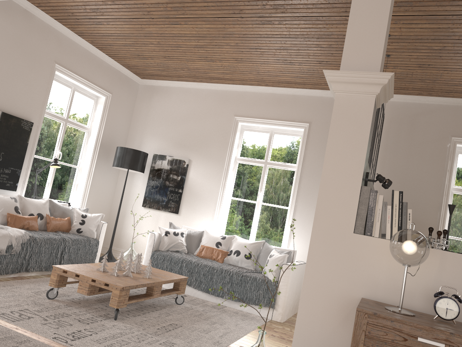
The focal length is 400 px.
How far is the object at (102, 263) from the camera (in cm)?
377.8
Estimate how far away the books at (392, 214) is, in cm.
228.1
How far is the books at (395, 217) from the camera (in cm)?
227.6
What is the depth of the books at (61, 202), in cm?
586.5
